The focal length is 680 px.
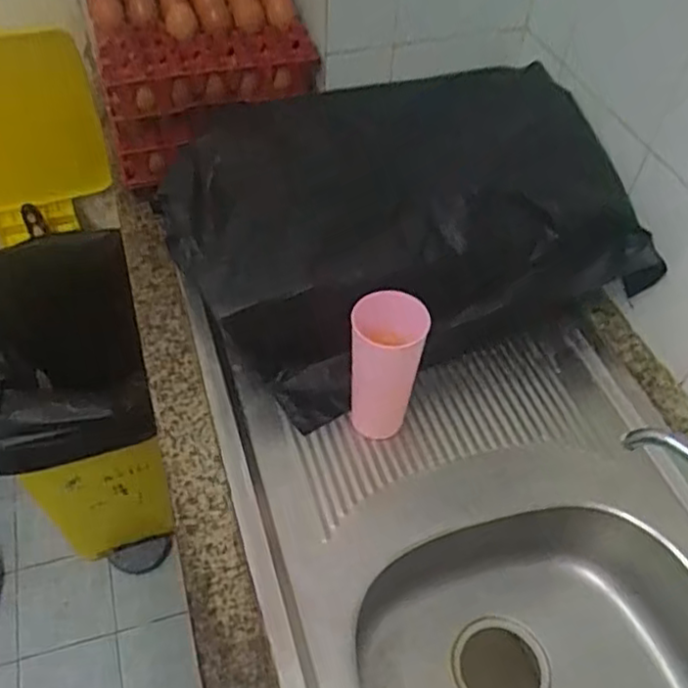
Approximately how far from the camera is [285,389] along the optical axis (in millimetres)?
796

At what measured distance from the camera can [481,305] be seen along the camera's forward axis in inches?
32.97

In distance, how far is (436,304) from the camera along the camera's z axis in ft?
2.690

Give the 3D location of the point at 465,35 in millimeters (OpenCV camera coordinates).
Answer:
(179, -456, 1027)

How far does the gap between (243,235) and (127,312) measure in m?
0.423

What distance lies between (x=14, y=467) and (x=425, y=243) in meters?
0.753

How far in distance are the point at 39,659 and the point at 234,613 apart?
98.8 cm

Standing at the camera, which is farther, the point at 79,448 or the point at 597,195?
the point at 79,448

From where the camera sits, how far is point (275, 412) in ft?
2.613

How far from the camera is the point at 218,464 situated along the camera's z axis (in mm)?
736

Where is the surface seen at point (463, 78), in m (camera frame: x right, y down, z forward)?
(0.170, -0.379, 0.991)

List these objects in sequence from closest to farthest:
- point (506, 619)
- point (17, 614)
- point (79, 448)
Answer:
point (506, 619) < point (79, 448) < point (17, 614)

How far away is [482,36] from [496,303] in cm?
45.8

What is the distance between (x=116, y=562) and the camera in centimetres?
147.4

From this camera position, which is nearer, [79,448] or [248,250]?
[248,250]

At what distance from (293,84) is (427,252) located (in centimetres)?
41.0

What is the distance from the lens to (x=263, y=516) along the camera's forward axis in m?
0.777

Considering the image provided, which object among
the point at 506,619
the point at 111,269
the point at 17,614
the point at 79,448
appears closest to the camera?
the point at 506,619

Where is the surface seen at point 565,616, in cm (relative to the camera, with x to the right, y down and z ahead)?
(24.7, 30.5, 76.5)

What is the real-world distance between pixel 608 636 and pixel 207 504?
46.2 centimetres

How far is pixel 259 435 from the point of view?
0.798 meters

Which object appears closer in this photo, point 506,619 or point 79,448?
point 506,619

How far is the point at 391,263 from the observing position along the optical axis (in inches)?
30.21
